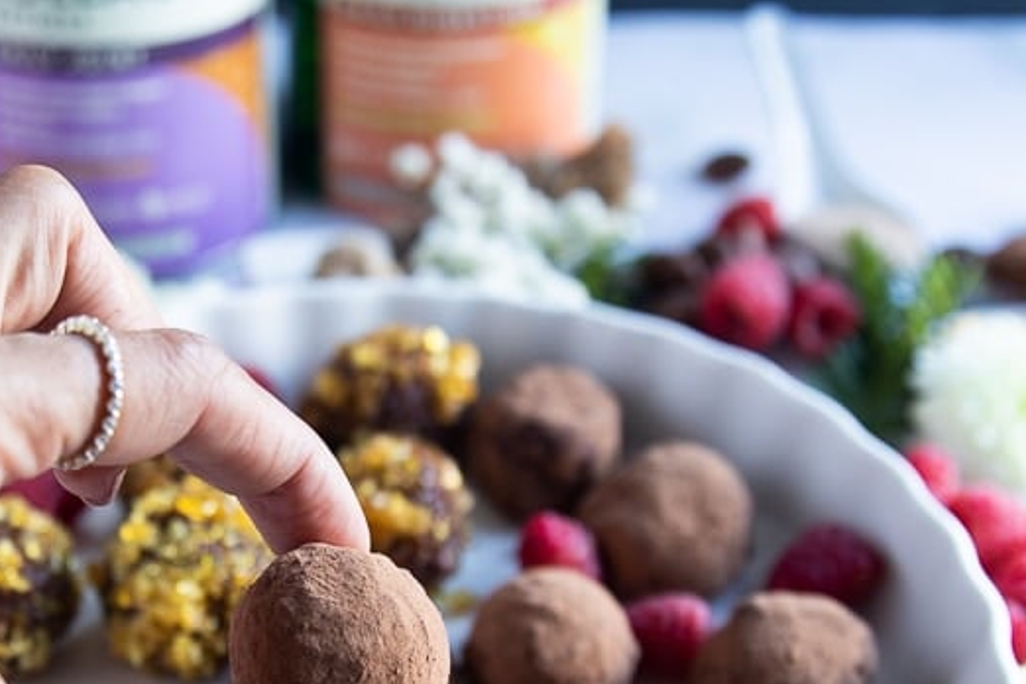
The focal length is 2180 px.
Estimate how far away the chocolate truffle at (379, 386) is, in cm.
49.4
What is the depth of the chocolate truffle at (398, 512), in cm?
46.0
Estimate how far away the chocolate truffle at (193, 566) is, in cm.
44.0
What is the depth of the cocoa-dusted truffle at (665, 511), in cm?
47.4
